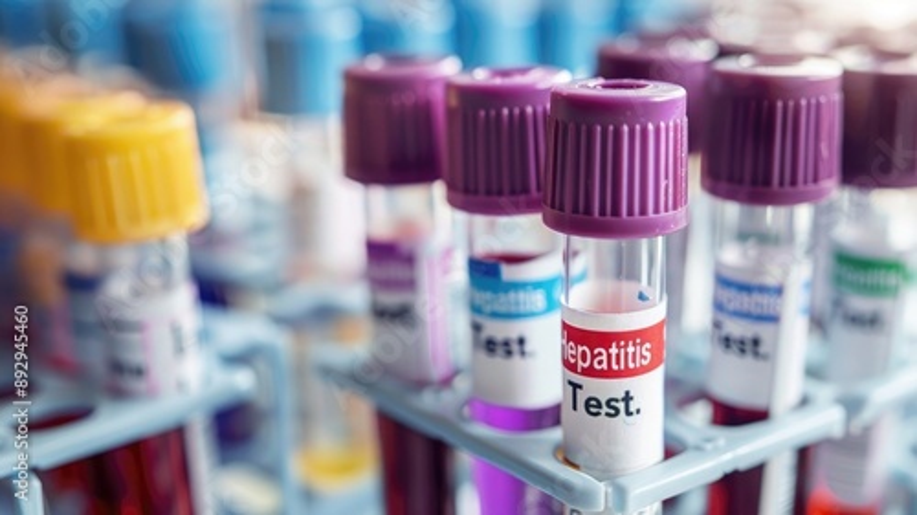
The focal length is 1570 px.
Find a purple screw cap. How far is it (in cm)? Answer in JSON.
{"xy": [617, 160], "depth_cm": 18.4}
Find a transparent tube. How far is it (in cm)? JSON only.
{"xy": [613, 354], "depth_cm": 19.0}
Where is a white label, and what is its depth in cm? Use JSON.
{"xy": [862, 360], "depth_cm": 22.7}
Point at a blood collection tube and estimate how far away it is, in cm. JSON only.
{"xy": [620, 262], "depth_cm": 20.1}
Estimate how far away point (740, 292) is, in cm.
20.7
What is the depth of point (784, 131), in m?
0.200
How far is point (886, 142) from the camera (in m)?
0.216
